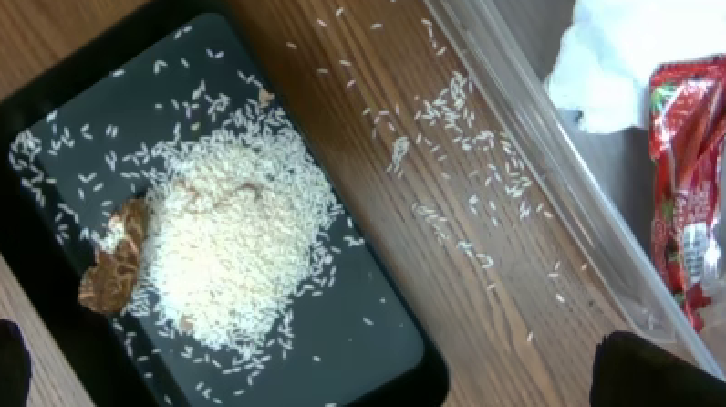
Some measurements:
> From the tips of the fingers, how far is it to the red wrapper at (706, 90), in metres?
0.290
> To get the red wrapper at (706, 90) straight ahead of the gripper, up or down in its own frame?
down
